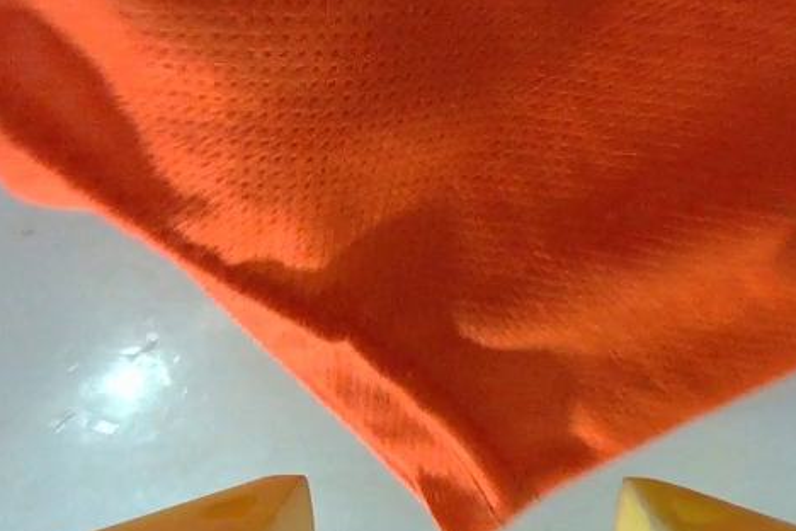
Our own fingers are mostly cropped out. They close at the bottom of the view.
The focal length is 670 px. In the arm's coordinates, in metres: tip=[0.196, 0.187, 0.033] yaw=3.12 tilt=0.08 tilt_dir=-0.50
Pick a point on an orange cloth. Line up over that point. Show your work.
Orange cloth: at (548, 155)
Spot straight below the gripper: (471, 454)
Error right in the picture ≈ 0.009 m
Error up in the picture ≈ 0.046 m
Picture right, in the arm's axes = (cos(yaw), sin(yaw)) = (cos(3.12), sin(3.12)) = (-1.000, 0.022)
Picture up, in the arm's axes = (-sin(yaw), cos(yaw)) = (-0.022, -1.000)
Move = error right × picture right + error up × picture up = 0.009 × (-1.000, 0.022) + 0.046 × (-0.022, -1.000) = (-0.010, -0.046) m
Goal = tip + move = (0.196, 0.187) + (-0.010, -0.046) = (0.186, 0.141) m
Length of the move = √((-0.010)² + (-0.046)²) = 0.047 m
Already lined up (within 0.02 m)? 0.047 ≥ 0.02, so no
